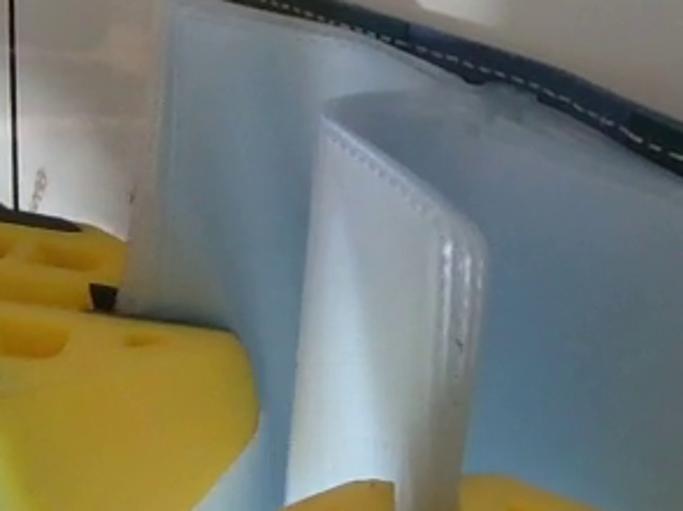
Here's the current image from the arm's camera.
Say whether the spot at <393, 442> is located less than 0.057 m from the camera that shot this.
No.
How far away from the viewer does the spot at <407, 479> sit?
About 0.098 m.
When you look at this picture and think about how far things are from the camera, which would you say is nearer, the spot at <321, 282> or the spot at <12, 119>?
The spot at <321, 282>.
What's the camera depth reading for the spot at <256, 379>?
About 0.133 m.
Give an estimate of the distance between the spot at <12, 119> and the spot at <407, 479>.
About 0.189 m.
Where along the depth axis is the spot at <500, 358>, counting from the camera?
About 0.117 m.
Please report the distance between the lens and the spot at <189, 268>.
About 0.131 m.
